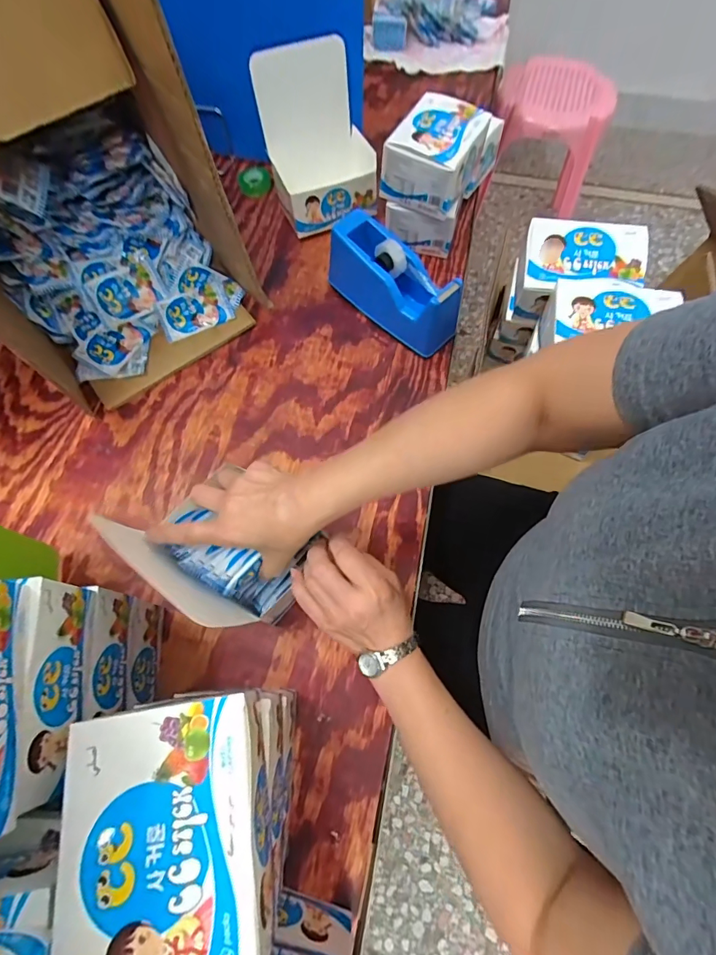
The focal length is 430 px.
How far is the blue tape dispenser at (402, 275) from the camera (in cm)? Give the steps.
Endpoints: (331, 239), (456, 327)
Actual span ~ 22.0 cm
Span in the image = sqrt((456 - 331)**2 + (327 - 239)**2) = 153 px
Depth = focal length * actual span / span in the image = 430 * 22.0 / 153 = 61.8 cm
